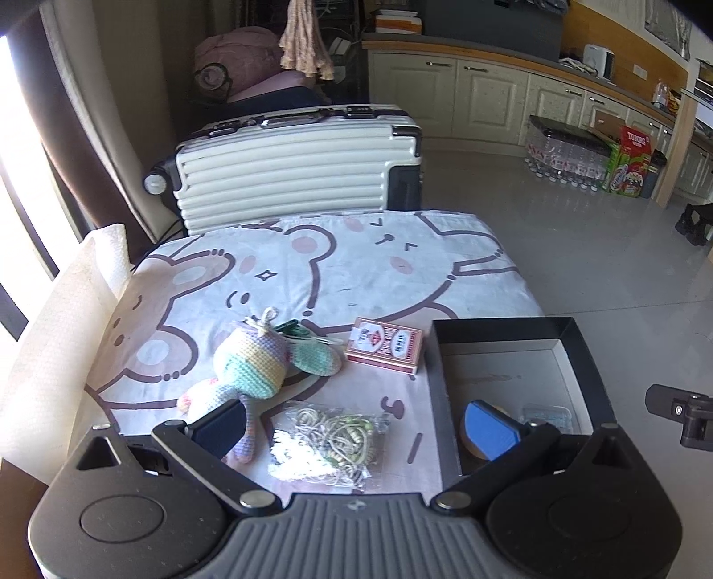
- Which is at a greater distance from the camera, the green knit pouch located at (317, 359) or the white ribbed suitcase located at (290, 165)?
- The white ribbed suitcase
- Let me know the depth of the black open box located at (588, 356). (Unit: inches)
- ~12.6 inches
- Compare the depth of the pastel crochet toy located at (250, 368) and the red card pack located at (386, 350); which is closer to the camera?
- The pastel crochet toy
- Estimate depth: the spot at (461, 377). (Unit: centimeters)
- ~38.5 centimeters
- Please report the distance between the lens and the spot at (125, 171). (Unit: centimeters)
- ~45.2 centimeters
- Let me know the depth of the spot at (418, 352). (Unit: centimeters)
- ~39.3 centimeters
